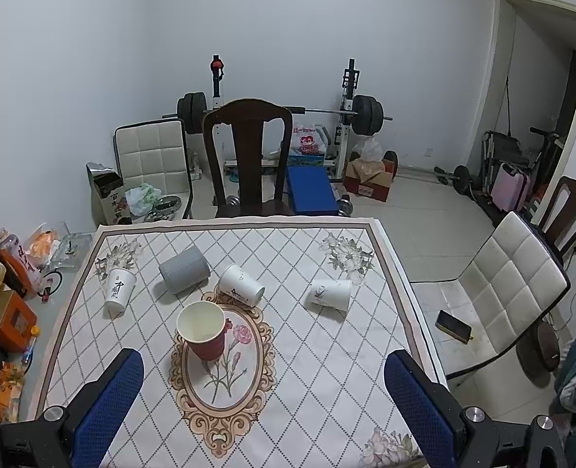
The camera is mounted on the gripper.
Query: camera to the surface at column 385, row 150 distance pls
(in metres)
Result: around 2.698 m
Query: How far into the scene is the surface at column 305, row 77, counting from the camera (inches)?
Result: around 85.1 in
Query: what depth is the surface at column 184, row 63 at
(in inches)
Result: around 75.9 in
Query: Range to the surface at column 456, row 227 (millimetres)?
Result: around 2267 mm
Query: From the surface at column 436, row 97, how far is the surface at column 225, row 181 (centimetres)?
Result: around 219.4 cm
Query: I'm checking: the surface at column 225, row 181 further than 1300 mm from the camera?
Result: yes
